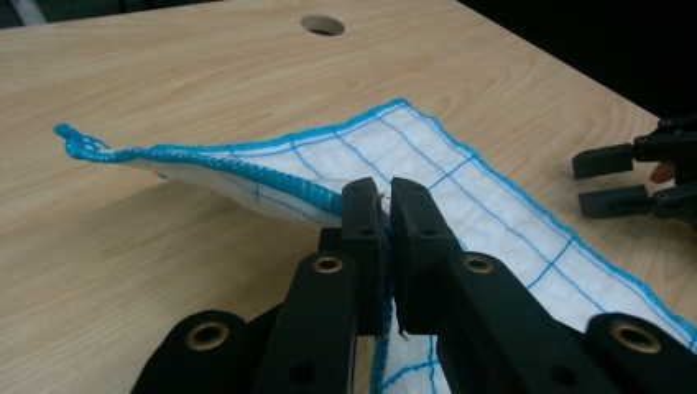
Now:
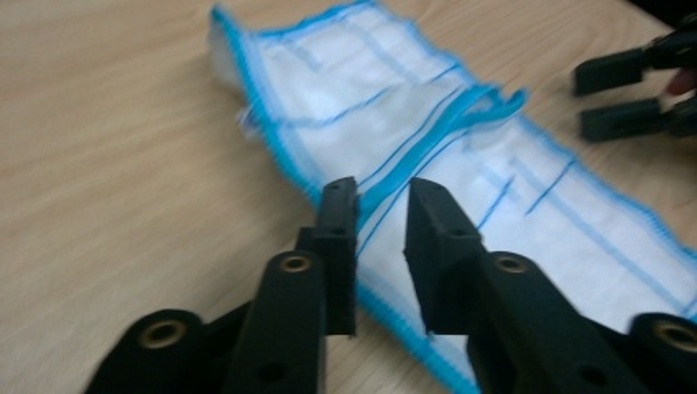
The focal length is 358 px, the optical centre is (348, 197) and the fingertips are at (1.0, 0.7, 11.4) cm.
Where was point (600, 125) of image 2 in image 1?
[596, 206]
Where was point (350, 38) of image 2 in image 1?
[389, 134]
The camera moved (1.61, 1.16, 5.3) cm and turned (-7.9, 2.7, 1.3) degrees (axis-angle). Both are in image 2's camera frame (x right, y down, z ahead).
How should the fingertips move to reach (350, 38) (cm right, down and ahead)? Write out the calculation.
In image 1: (389, 134)
Lens distortion: small
Without the rotation = (389, 134) rotated by (7.9, -2.7, -1.3) degrees = (371, 81)
Shift in y = 81 - 38 = 43 px
Pixels from centre = 81 - 197 = -116 px
Depth = (focal length * move down - pixels from centre * move ahead) / shift = (358 * 1.16 - (-116) * 5.3) / 43 = (415.28 - (-614.8)) / 43 = 1030.08 / 43 = 24.0 cm
Right of the camera = (x - centre x) * depth / focal length = (350 - 348) * 24.0 / 358 = 0.1 cm
Down from the camera = (y - centre y) * depth / focal length = (38 - 197) * 24.0 / 358 = -10.7 cm
From the fingertips = (right, down, depth) - fingertips = (0.1, -10.7, 24.0) - (1.0, 0.7, 11.4) = (-0.9, -11.4, 12.6) cm
Between the fingers? no
